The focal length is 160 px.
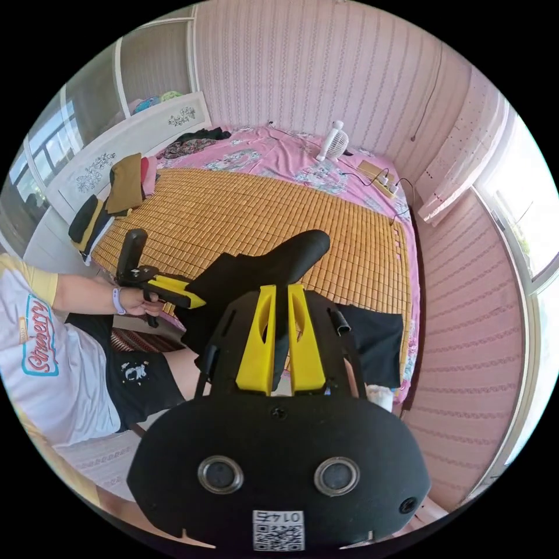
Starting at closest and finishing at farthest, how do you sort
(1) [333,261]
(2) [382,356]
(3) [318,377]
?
(3) [318,377]
(2) [382,356]
(1) [333,261]

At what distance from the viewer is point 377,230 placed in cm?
70.7

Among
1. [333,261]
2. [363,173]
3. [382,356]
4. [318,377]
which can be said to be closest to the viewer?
[318,377]

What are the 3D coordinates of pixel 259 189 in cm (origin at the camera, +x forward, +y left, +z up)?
(77.3, 10.7, 50.2)

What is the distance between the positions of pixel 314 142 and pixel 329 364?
172.9 centimetres

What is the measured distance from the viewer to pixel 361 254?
639 mm

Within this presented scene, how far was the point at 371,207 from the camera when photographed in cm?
78.5

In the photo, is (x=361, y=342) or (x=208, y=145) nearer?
(x=361, y=342)

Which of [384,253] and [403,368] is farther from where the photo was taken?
[384,253]

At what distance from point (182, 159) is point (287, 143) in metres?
0.88

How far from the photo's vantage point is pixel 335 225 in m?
0.69

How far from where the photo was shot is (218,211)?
0.70 metres

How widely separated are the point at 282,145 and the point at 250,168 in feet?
1.62

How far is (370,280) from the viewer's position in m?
0.59

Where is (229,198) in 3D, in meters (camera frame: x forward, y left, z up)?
(0.735, 0.255, 0.433)

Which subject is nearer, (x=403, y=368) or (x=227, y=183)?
(x=403, y=368)

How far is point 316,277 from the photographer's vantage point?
1.909 ft

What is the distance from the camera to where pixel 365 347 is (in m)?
0.43

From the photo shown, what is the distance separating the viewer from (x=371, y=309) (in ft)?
1.77

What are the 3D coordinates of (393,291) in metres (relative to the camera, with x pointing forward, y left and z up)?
(0.579, -0.466, -0.025)

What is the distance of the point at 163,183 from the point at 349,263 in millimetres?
1233

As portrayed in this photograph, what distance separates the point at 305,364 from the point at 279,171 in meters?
1.08

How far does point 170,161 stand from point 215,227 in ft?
3.49
